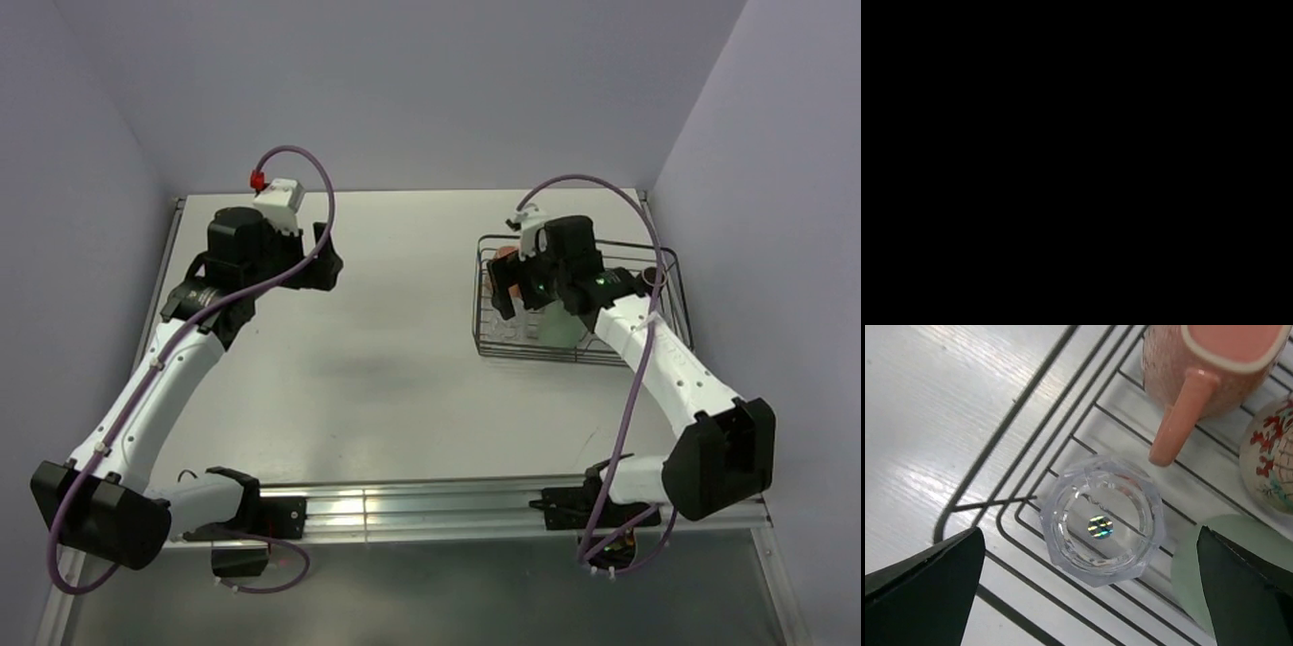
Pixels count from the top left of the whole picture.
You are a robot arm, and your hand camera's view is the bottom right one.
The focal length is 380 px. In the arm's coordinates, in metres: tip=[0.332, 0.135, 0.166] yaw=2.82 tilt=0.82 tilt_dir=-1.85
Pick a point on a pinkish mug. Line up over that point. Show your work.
Pinkish mug: pixel (1224, 343)
Going straight down, the gripper lands at: (1097, 520)
Error right in the image: about 0.060 m
Error up in the image: about 0.085 m
Image right, in the arm's axes = (cos(yaw), sin(yaw)) = (cos(2.82), sin(2.82)) = (-0.949, 0.316)
Image up, in the arm's axes = (-sin(yaw), cos(yaw)) = (-0.316, -0.949)
Move = error right * image right + error up * image up = 0.060 * (-0.949, 0.316) + 0.085 * (-0.316, -0.949) = (-0.084, -0.062) m
Goal = tip + move = (0.332, 0.135) + (-0.084, -0.062) = (0.248, 0.073) m
Length of the move = sqrt((-0.084)^2 + (-0.062)^2) = 0.104 m
Lined up to begin with (within 0.02 m)? 0.104 >= 0.02, so no
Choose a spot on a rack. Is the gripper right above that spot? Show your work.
Rack: pixel (1058, 643)
Going straight down, the gripper lands at: (1097, 520)
Error right in the image: about -0.040 m
Error up in the image: about -0.121 m
Image right, in the arm's axes = (cos(yaw), sin(yaw)) = (cos(2.82), sin(2.82)) = (-0.949, 0.316)
Image up, in the arm's axes = (-sin(yaw), cos(yaw)) = (-0.316, -0.949)
Move = error right * image right + error up * image up = -0.040 * (-0.949, 0.316) + (-0.121) * (-0.316, -0.949) = (0.076, 0.102) m
Goal = tip + move = (0.332, 0.135) + (0.076, 0.102) = (0.408, 0.237) m
Length of the move = sqrt(0.076^2 + 0.102^2) = 0.127 m
Lined up (within 0.02 m)? 0.127 >= 0.02, so no
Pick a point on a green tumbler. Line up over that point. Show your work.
Green tumbler: pixel (1188, 571)
Going straight down, the gripper lands at: (1097, 520)
Error right in the image: about 0.058 m
Error up in the image: about -0.042 m
Image right, in the arm's axes = (cos(yaw), sin(yaw)) = (cos(2.82), sin(2.82)) = (-0.949, 0.316)
Image up, in the arm's axes = (-sin(yaw), cos(yaw)) = (-0.316, -0.949)
Move = error right * image right + error up * image up = 0.058 * (-0.949, 0.316) + (-0.042) * (-0.316, -0.949) = (-0.042, 0.058) m
Goal = tip + move = (0.332, 0.135) + (-0.042, 0.058) = (0.290, 0.193) m
Length of the move = sqrt((-0.042)^2 + 0.058^2) = 0.072 m
Lined up to begin with (within 0.02 m)? 0.072 >= 0.02, so no
